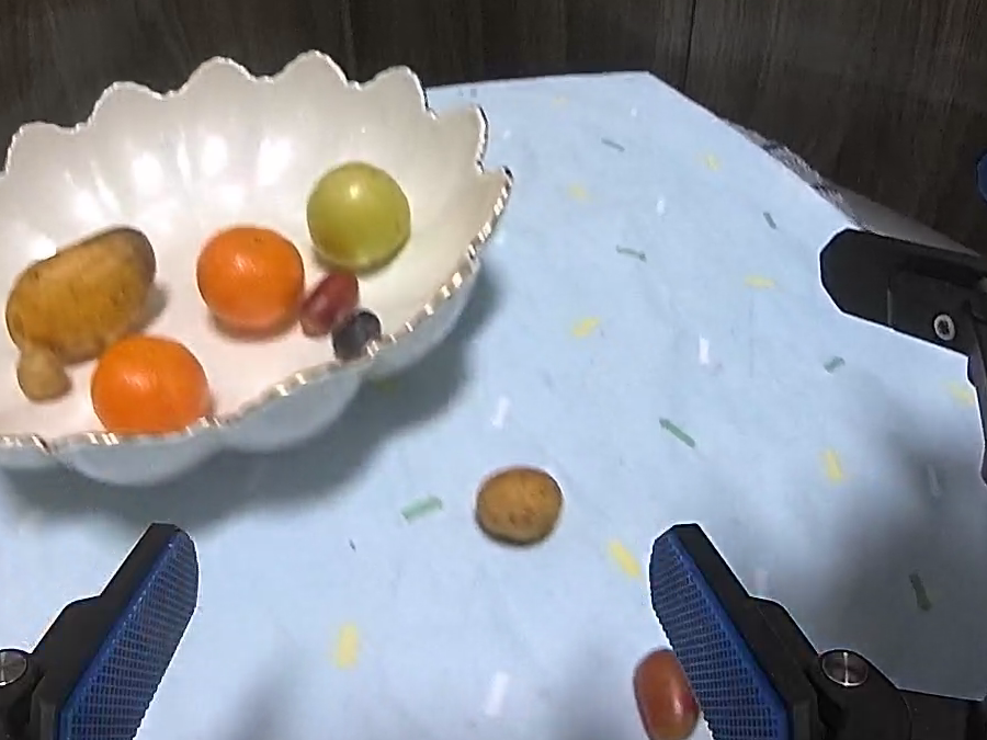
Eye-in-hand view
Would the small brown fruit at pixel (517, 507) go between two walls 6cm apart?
Yes

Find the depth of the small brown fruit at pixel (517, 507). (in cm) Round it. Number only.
21

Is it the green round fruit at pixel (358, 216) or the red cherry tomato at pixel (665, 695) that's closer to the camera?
red cherry tomato

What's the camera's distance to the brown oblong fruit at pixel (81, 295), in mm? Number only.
261

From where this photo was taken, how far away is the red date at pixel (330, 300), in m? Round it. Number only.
0.28

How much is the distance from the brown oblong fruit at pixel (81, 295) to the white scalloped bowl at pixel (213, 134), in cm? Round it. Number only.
15

